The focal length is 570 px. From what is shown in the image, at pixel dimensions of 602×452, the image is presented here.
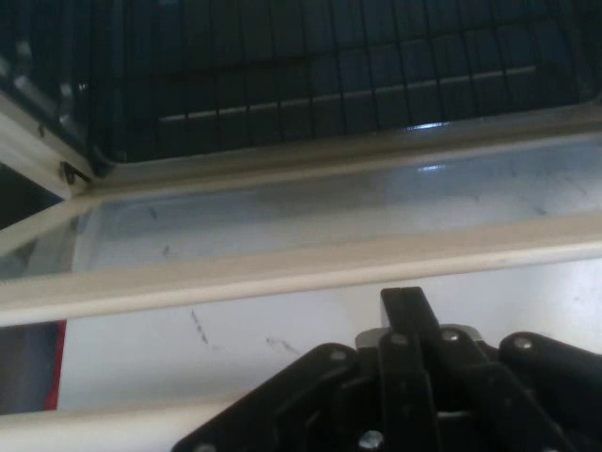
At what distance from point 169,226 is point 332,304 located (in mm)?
143

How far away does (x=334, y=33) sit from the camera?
0.445 meters

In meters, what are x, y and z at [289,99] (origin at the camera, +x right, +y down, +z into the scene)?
(-0.010, -0.098, 0.440)

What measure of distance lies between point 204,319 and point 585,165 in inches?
12.22

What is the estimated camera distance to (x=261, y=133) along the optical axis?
1.433 ft

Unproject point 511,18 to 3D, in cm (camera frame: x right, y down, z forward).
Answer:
(16.0, -15.8, 43.8)

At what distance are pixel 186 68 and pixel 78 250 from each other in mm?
164

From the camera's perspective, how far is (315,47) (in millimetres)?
444

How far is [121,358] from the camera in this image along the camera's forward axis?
42.5 cm

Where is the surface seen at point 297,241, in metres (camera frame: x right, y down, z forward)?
(-0.003, 0.013, 0.439)

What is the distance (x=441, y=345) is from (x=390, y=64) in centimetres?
34.3

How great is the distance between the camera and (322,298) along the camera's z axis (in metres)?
0.423

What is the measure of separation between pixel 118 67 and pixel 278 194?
15.5cm

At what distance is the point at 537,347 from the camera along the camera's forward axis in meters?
0.133

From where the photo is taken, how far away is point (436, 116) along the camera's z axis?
0.432m

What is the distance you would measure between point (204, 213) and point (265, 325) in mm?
103

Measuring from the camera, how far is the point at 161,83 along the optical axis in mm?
450

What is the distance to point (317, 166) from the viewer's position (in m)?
0.441
